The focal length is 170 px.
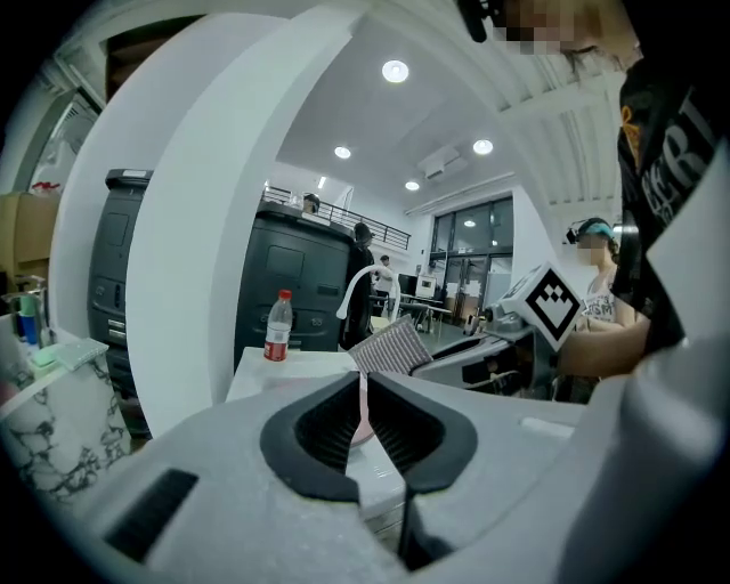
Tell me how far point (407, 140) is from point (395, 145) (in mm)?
377

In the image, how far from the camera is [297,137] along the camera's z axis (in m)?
3.766

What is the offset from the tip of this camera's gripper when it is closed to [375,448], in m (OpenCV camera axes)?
(0.011, 0.253, 0.149)

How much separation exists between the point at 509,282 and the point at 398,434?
17.178 ft

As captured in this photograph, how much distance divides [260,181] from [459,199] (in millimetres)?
6097

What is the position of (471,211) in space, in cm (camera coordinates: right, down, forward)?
(344.8, -253.2, 482.1)

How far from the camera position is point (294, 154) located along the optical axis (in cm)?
436.9

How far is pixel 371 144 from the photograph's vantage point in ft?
13.068

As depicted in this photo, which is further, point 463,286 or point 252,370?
point 463,286

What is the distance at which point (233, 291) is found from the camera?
1.331 feet

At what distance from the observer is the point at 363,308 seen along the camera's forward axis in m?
1.059

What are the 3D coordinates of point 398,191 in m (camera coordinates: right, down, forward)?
(1.203, -3.604, 5.759)

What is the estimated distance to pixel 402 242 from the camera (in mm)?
6628

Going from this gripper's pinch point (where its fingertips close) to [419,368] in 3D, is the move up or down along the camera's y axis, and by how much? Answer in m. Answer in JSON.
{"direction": "down", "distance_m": 0.031}

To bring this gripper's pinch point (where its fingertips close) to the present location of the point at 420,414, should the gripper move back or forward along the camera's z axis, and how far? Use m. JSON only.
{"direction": "back", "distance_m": 0.048}

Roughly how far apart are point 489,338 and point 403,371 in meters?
0.103

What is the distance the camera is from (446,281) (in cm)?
543.1

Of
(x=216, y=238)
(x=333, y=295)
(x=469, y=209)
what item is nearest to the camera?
(x=216, y=238)

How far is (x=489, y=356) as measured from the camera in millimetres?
135

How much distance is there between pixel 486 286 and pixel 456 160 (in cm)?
370.1

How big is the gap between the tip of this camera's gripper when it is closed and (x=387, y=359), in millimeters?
78

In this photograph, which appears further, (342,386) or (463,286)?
(463,286)

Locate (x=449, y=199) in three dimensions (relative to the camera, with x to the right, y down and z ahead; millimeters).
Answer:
(2818, -3024, 5051)

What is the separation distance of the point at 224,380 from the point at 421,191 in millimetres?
6830

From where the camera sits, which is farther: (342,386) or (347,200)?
(347,200)

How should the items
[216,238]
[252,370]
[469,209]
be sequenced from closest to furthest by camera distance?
[216,238]
[252,370]
[469,209]

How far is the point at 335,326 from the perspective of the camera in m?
0.876
